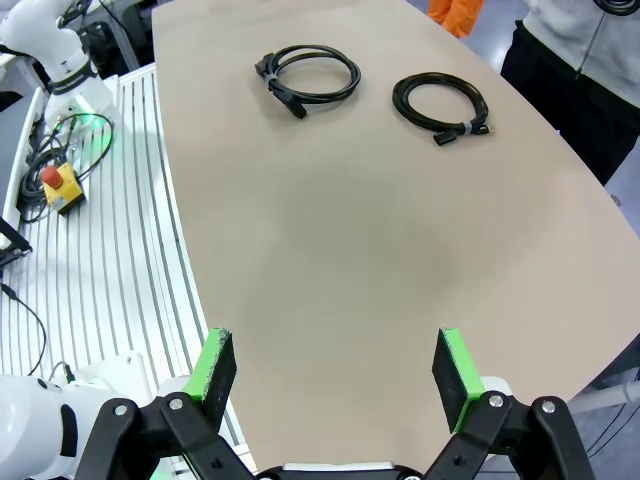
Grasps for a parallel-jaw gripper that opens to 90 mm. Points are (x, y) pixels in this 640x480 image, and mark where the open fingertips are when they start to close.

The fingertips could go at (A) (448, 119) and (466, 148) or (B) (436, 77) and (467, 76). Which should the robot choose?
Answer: A

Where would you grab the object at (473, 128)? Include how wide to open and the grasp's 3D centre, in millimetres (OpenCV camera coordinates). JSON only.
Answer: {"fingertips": [[468, 113], [491, 121]], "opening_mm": 39, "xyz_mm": [249, -203, 501]}

